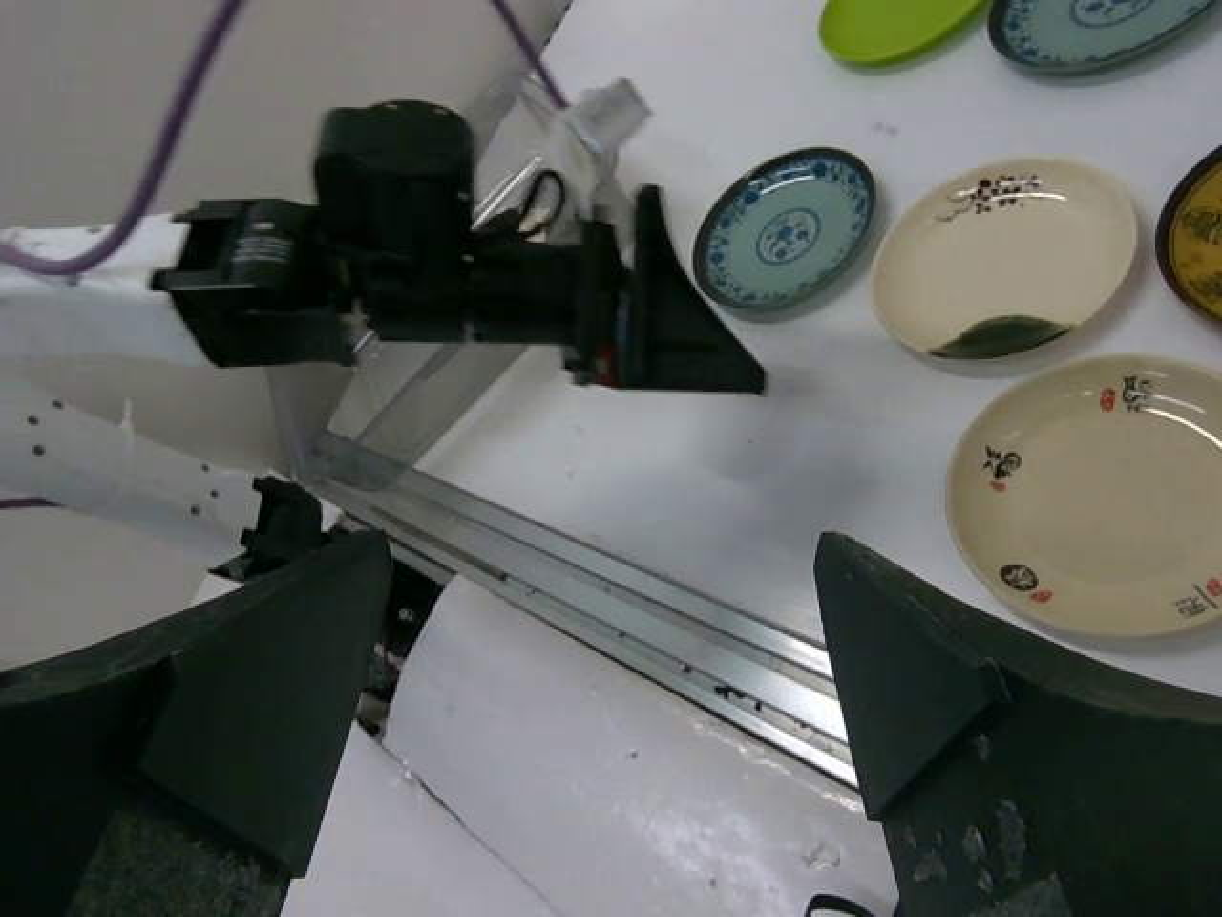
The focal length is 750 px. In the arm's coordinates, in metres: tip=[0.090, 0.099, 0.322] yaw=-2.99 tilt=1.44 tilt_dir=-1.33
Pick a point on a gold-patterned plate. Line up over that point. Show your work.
Gold-patterned plate: at (1190, 224)
Spot straight below the gripper: (976, 758)
Gap right in the picture ≈ 0.174 m
Gap up in the picture ≈ 0.259 m
Picture right, in the arm's axes = (cos(yaw), sin(yaw)) = (cos(-2.99), sin(-2.99)) = (-0.989, -0.151)
Picture up, in the arm's axes = (-sin(yaw), cos(yaw)) = (0.151, -0.989)
Move = gap right · picture right + gap up · picture up = 0.174 · (-0.989, -0.151) + 0.259 · (0.151, -0.989) = (-0.133, -0.282) m
New position = tip + move = (0.090, 0.099) + (-0.133, -0.282) = (-0.043, -0.183) m
Distance to move = √((-0.133)² + (-0.282)²) = 0.312 m
Lined up before moving (within 0.02 m)? 0.312 ≥ 0.02, so no
